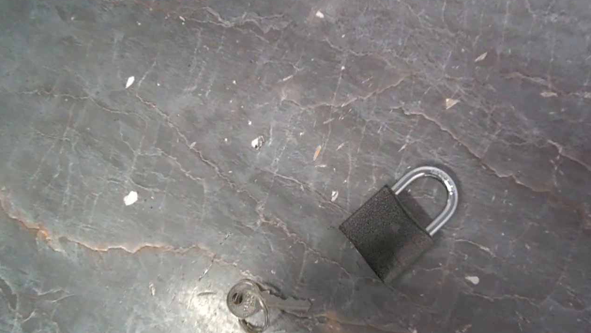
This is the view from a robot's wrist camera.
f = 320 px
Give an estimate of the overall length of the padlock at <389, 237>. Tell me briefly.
Roughly 0.051 m at its longest.

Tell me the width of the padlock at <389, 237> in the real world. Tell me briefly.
0.031 m wide.

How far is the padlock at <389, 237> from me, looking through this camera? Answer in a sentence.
The depth is 0.135 m.

